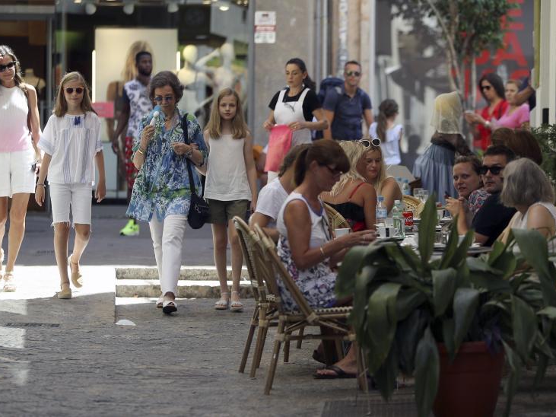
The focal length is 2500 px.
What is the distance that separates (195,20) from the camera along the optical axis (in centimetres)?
3509

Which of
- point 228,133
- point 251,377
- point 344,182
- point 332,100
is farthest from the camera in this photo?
point 332,100

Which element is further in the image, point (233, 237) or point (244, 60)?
point (244, 60)

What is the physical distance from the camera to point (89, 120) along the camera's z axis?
67.8ft

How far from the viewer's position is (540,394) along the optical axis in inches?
513

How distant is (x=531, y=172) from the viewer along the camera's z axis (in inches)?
524

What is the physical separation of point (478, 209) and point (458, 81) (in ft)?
72.9

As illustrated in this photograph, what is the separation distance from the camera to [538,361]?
11.5 meters

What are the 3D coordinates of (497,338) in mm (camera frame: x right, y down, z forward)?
(1002, 591, 11401)

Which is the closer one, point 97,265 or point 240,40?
point 97,265

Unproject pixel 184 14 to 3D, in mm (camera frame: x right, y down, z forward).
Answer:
(-1314, -2730, 35122)

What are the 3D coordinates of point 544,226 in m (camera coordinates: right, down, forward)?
(1.39, 0.09, 13.07)

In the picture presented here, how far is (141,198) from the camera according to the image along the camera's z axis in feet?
65.5

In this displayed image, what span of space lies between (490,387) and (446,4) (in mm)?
27677

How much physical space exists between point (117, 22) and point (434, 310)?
80.7 ft

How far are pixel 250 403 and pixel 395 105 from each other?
767 inches

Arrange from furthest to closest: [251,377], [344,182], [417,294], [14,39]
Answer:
[14,39], [344,182], [251,377], [417,294]

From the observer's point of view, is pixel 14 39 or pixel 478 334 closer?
pixel 478 334

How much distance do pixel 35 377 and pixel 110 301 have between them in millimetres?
5521

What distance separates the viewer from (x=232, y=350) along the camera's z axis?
54.6 feet

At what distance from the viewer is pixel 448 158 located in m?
25.0

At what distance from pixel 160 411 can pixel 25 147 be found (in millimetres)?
9119

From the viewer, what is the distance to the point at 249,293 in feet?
71.9
